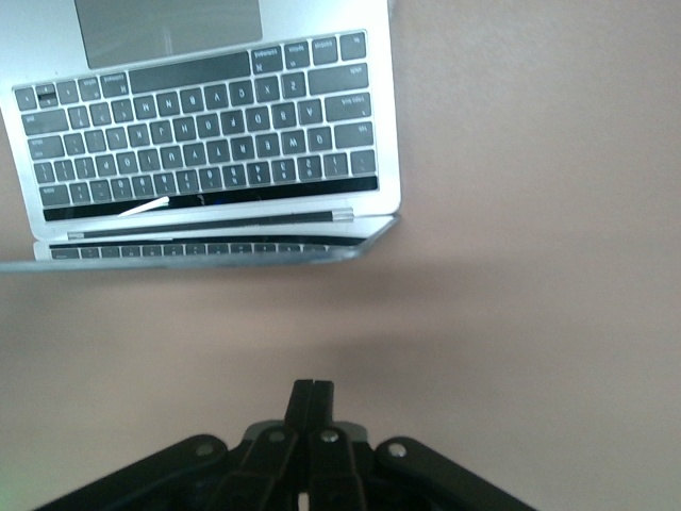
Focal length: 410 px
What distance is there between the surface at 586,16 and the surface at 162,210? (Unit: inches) Just about 12.4 inches.
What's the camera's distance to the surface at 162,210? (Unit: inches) Somewhere near 12.4 inches.
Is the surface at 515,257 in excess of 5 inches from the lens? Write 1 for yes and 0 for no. 1
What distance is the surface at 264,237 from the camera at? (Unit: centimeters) Approximately 30.5 centimeters.
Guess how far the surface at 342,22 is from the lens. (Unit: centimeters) Its depth is about 26.6 centimeters.
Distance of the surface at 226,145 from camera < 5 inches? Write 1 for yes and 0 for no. 0
